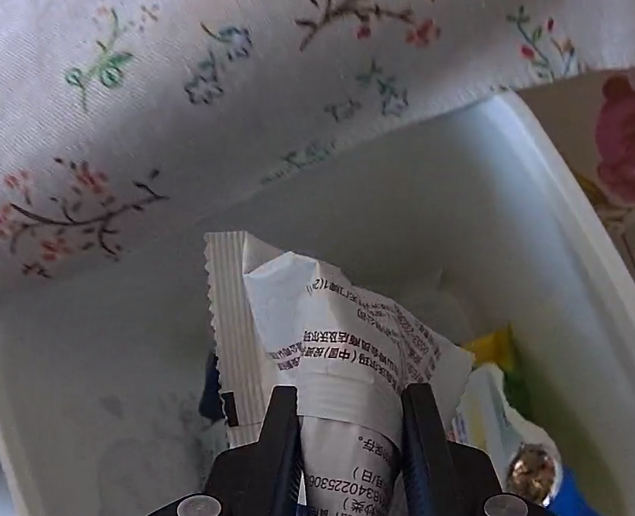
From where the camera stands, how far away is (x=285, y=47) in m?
0.133

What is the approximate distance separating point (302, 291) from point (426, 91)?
0.078m

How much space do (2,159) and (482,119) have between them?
0.152 meters

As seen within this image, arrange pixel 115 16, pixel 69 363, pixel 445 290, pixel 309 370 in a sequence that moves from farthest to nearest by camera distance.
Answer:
pixel 445 290
pixel 69 363
pixel 115 16
pixel 309 370

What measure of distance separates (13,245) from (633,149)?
0.247 metres

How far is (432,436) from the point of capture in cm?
9.4

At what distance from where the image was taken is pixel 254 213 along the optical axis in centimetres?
20.5

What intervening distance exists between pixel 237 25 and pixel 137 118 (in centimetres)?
3.7

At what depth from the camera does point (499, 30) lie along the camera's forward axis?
143 mm

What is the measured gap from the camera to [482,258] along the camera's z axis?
0.232 m

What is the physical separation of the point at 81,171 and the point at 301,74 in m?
0.068

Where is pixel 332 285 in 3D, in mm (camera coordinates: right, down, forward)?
(3, 6, 119)

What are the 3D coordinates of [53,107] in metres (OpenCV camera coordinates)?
(-0.076, -0.043, 0.136)

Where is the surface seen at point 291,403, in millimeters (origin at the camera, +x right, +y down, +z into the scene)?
(-5, 29, 105)

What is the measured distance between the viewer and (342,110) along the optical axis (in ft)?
0.509

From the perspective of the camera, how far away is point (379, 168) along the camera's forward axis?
0.656 feet

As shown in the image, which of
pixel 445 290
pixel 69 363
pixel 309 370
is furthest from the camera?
pixel 445 290

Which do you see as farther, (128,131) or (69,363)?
(69,363)

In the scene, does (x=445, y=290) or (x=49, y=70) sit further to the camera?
(x=445, y=290)

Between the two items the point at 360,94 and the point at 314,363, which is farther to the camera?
the point at 360,94

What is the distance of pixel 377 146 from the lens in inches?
7.39

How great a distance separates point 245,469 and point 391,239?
170 mm

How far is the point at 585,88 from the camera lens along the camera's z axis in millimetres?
178
